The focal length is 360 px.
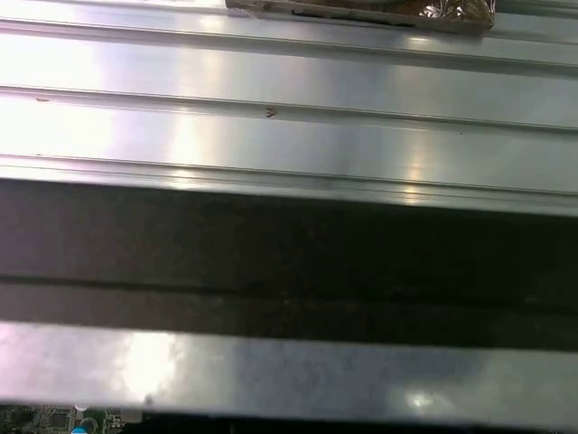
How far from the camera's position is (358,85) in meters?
0.22

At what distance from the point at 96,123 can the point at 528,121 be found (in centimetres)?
26.0

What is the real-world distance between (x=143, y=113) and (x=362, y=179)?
0.449 ft

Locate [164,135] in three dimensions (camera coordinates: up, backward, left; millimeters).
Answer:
(51, -213, 73)

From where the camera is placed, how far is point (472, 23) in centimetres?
20.9

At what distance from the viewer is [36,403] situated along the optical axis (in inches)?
6.68

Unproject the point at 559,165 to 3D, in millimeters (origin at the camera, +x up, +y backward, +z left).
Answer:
(34, -215, -165)

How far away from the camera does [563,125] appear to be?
0.706 ft

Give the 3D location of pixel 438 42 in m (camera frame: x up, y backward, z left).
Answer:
(0.109, -0.217, -0.093)

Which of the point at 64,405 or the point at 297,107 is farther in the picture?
the point at 297,107

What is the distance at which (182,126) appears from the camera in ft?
0.70

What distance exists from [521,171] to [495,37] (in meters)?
0.08

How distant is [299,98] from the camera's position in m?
0.21

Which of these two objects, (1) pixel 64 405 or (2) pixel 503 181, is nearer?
(1) pixel 64 405

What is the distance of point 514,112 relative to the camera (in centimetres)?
21.6

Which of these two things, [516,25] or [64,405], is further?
[516,25]

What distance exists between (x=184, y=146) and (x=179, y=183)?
2.3 cm

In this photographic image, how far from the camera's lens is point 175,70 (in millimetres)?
214

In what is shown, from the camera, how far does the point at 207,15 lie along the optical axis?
214 millimetres

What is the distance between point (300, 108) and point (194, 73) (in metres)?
0.07

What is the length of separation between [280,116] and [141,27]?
98 mm
